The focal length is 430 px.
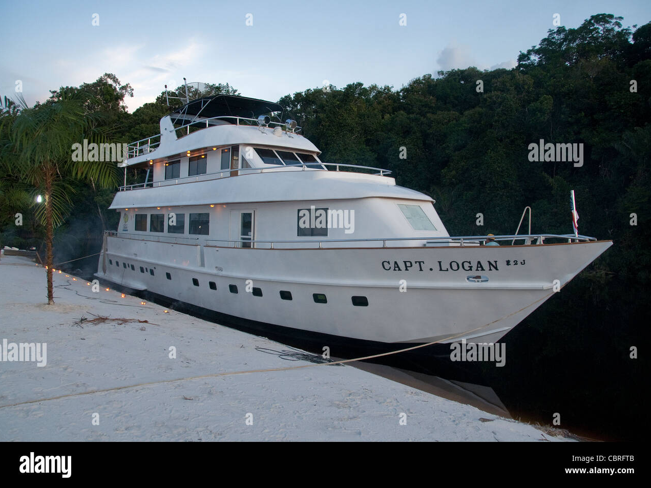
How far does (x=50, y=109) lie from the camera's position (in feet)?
26.7

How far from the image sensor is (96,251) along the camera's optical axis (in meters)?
36.1

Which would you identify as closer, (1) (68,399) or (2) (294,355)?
(1) (68,399)

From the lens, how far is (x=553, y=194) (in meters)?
23.0

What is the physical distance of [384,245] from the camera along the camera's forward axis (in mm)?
8293

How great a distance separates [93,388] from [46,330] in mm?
3047

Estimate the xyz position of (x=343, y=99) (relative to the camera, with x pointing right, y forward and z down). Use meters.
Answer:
(1.49, 34.34, -11.63)

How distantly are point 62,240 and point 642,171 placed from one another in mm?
40046

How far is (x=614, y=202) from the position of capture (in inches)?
868

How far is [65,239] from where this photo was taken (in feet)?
121

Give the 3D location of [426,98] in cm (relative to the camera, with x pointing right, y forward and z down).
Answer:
(892, 3766, -1290)

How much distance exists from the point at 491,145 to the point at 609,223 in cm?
770

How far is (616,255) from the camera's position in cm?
2075

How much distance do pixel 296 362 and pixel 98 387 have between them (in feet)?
11.0

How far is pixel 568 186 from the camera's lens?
22.9 m

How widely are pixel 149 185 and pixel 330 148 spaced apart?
19.0 m

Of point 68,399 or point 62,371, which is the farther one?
point 62,371

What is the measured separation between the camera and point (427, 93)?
3966 centimetres

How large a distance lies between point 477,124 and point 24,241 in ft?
105

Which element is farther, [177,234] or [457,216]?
[457,216]

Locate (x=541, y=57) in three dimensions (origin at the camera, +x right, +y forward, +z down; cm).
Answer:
(1888, 3719, -1633)
